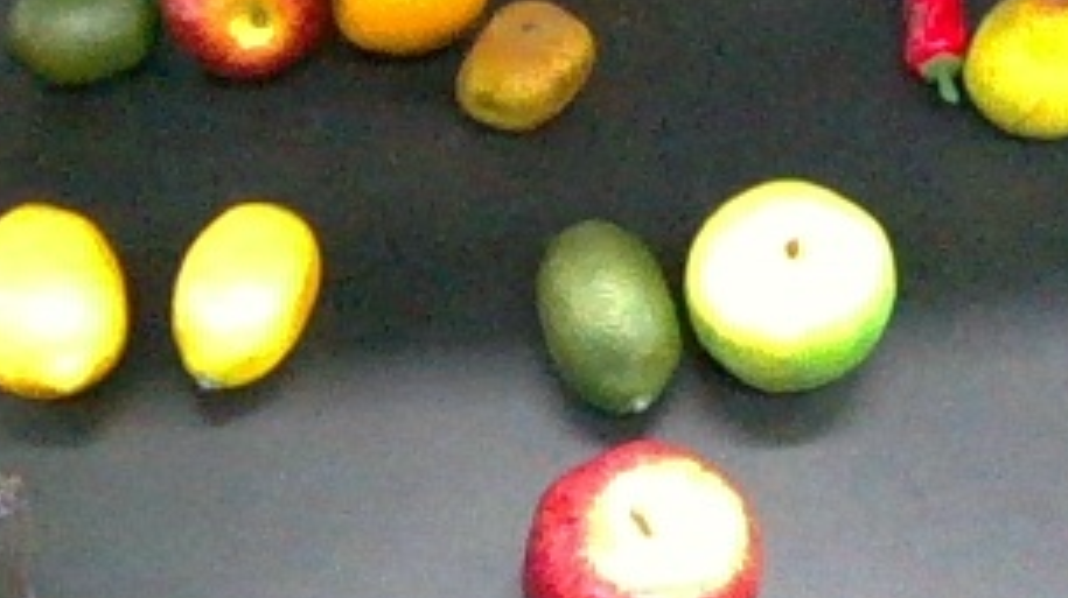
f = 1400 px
**Judging by the image, how wide do you think the green apple at [789, 271] is? Answer in a sentence.**
The real-world width of the green apple at [789, 271] is close to 0.085 m.

**dist the red chili pepper at [936, 36] to the lemon at [40, 281]? Answer in a sentence.**
In the real scene, the red chili pepper at [936, 36] and the lemon at [40, 281] are separated by 0.440 m, point to point.

**How far into the scene is the red chili pepper at [936, 36], counting from the camera? Answer in a sentence.**
Measured from the camera, the red chili pepper at [936, 36] is 0.696 m away.

